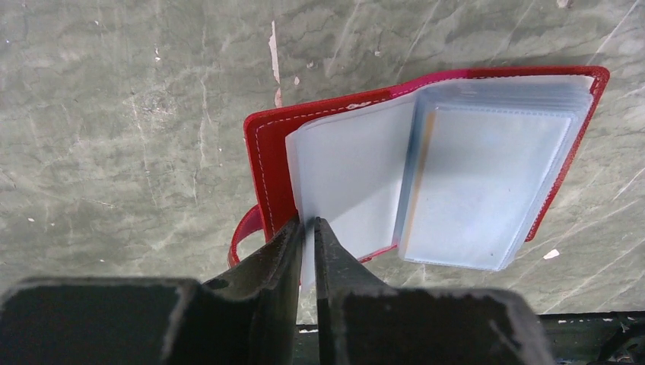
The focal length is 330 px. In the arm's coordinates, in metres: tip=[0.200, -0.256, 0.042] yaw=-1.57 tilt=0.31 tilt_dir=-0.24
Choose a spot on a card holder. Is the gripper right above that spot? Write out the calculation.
Card holder: pixel (267, 160)
Where the gripper would land: (305, 182)
Offset right in the picture ≈ -0.016 m
Offset up in the picture ≈ 0.032 m
Picture right, in the arm's axes = (cos(yaw), sin(yaw)) = (cos(-1.57), sin(-1.57)) = (0.001, -1.000)
Picture up, in the arm's axes = (-sin(yaw), cos(yaw)) = (1.000, 0.001)
Move = offset right × picture right + offset up × picture up = -0.016 × (0.001, -1.000) + 0.032 × (1.000, 0.001) = (0.032, 0.016) m
Goal = tip + move = (0.200, -0.256) + (0.032, 0.016) = (0.232, -0.240) m
Length of the move = √(0.032² + 0.016²) = 0.036 m
Lined up (within 0.02 m)? 0.036 ≥ 0.02, so no
